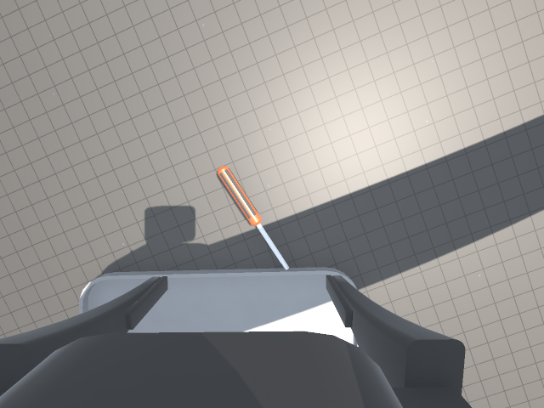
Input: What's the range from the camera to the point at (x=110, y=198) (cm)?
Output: It's roughly 28.7 cm from the lens.
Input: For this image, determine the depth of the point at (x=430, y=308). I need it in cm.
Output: It's 28.8 cm away.
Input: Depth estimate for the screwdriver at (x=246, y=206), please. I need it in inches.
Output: About 10.6 in.
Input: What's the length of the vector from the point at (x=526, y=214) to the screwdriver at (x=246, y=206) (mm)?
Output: Roughly 285 mm.
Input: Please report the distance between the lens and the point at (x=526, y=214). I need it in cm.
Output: 27.3 cm from the camera.
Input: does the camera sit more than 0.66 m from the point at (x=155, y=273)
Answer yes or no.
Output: No.
